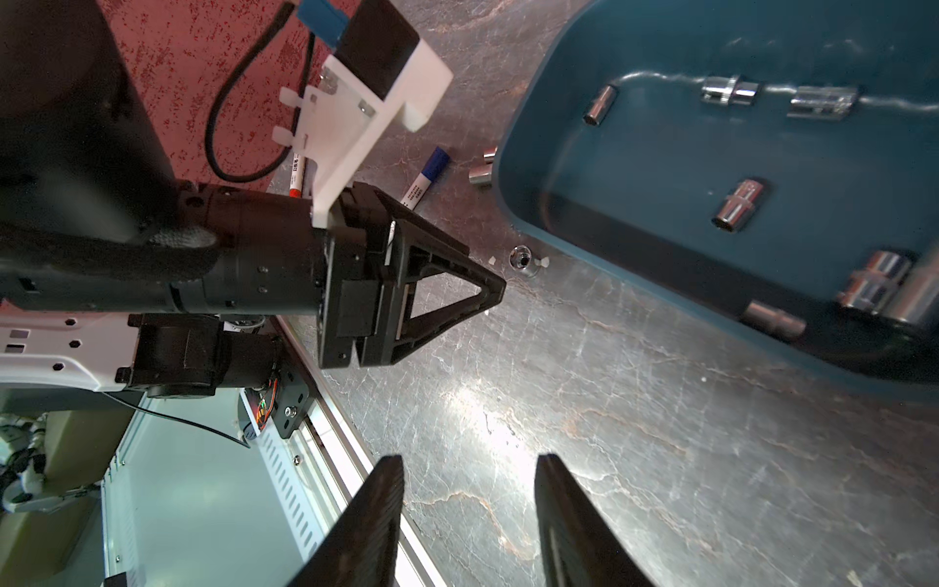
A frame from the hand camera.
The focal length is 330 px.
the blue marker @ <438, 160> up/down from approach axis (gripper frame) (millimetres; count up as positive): +45
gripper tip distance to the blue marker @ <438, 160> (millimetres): 311
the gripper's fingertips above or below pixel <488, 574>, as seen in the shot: above
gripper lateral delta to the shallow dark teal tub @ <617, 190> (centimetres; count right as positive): +11.5
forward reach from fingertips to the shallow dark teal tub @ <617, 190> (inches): 7.6
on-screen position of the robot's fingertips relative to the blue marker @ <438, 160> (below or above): below
